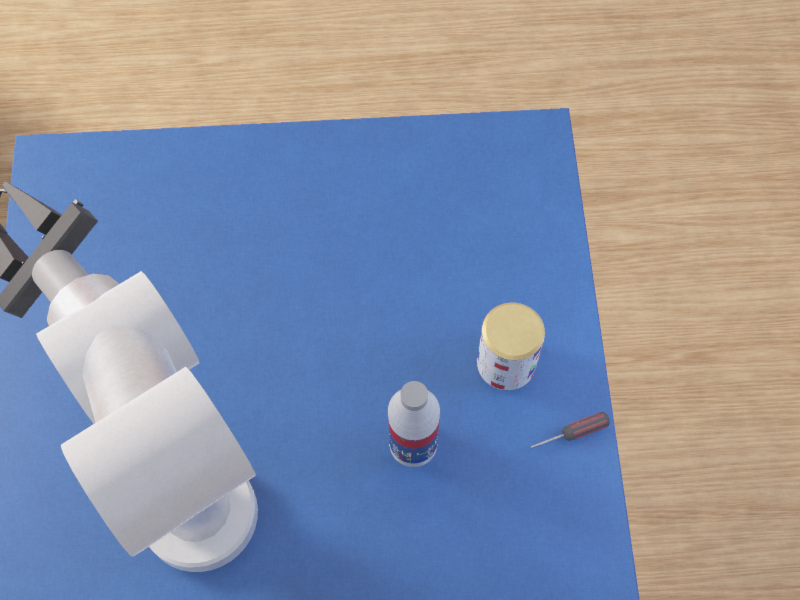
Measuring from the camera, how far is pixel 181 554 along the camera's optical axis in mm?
1276

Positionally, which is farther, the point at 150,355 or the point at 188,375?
the point at 150,355

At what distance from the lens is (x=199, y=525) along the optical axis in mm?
1228

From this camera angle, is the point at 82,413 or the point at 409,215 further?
the point at 409,215

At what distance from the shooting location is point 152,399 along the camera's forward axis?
85.6cm

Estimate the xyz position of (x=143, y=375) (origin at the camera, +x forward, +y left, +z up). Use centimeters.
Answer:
(92.7, 21.4, -6.3)

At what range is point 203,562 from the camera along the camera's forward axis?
4.175 ft

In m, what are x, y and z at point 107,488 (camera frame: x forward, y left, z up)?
(0.820, 0.215, -0.139)

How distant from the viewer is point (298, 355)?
1.42m

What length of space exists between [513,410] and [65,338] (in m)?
0.59

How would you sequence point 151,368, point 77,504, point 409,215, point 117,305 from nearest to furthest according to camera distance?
point 151,368
point 117,305
point 77,504
point 409,215

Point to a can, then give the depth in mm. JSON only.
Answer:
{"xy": [510, 346], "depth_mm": 1301}

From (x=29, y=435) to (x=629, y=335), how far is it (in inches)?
55.06

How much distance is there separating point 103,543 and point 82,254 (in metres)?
0.39

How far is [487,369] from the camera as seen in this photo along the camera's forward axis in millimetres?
1358

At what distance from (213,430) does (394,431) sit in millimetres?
444

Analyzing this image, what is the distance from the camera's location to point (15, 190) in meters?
1.19

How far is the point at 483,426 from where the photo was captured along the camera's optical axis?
137.5 centimetres
